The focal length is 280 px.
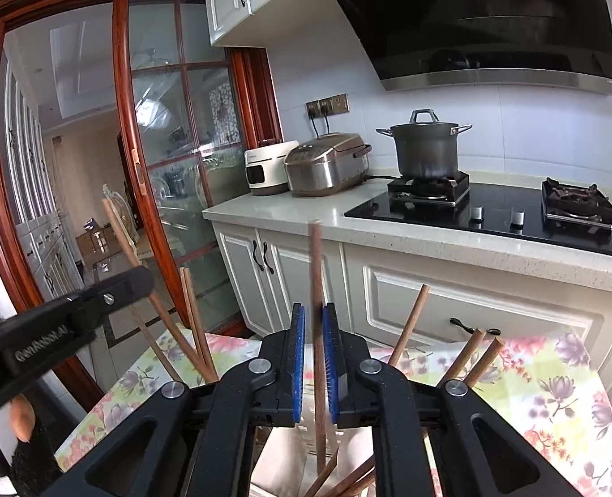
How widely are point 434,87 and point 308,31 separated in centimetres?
71.0

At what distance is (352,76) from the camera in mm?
1059

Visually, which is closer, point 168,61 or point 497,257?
point 497,257

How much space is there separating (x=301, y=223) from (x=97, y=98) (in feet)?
15.217

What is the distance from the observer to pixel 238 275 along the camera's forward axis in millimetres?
1284

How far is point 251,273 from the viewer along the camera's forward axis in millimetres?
1173

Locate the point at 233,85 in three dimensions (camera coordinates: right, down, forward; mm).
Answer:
(-426, -941, 1363)

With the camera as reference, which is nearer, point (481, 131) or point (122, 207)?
point (481, 131)

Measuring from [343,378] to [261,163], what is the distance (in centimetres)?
117.1

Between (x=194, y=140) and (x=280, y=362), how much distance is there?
1469mm

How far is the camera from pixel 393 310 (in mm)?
693

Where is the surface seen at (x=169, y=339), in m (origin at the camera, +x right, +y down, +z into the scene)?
(-0.287, 0.192, 0.508)

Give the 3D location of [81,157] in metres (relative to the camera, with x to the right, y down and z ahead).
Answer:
(-4.321, -1.722, 3.777)

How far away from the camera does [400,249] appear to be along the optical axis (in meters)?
0.578

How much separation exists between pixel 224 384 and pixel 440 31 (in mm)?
989

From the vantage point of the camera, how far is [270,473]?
0.149 metres

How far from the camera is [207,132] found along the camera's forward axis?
133.9 centimetres

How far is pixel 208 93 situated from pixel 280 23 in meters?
0.551

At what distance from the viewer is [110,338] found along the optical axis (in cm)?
171.6

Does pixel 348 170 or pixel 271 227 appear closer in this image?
pixel 271 227

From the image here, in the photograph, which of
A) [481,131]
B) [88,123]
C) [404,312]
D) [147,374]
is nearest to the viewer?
[147,374]

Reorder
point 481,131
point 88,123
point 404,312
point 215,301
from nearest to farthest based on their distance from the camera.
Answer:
point 404,312
point 481,131
point 215,301
point 88,123

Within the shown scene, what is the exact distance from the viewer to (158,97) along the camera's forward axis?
1.088m
